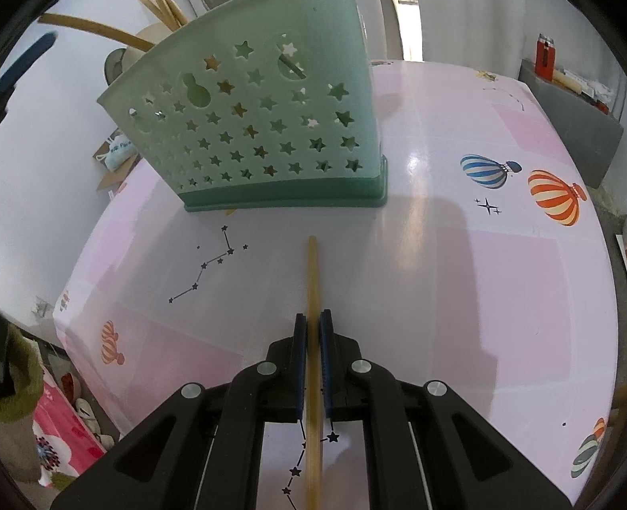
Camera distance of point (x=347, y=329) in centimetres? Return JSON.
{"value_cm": 12}
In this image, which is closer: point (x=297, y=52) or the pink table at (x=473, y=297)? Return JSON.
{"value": "point (x=297, y=52)"}
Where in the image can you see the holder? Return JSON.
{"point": [266, 129]}
